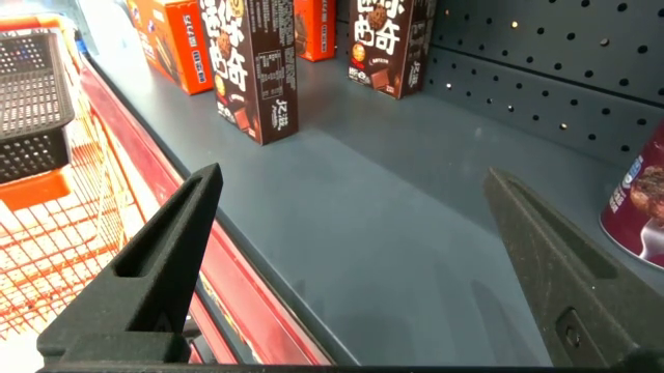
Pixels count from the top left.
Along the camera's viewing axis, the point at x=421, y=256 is 9.3 in out.
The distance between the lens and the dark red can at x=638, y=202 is 9.2 in.
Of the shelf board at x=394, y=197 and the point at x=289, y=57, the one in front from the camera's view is the shelf board at x=394, y=197.
